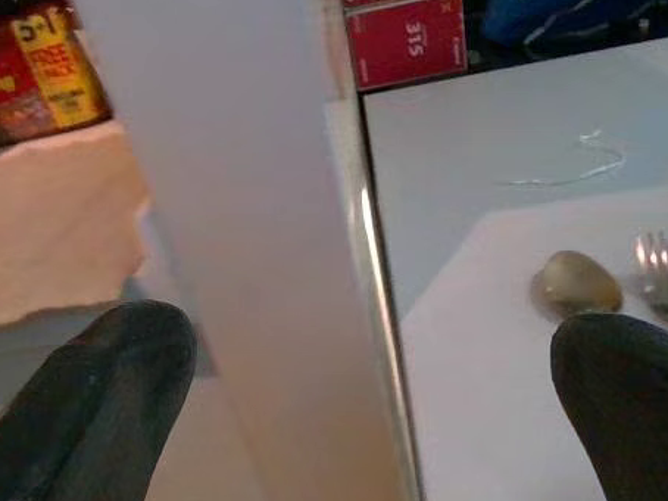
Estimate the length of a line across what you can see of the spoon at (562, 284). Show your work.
Real size ≈ 4.2 cm
Edge pixels: (531, 289), (614, 277)
Apparent size = √((614 − 531)² + (289 − 277)²) = 84 px
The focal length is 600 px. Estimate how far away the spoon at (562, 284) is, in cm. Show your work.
Depth = focal length × real size / apparent size = 600 × 4.2 / 84 = 30.0 cm
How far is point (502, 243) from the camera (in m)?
0.38
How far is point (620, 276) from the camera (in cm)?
32.0
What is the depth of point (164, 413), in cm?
9.0
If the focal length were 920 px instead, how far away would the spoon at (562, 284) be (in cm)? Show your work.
Depth = focal length × real size / apparent size = 920 × 4.2 / 84 = 46.0 cm
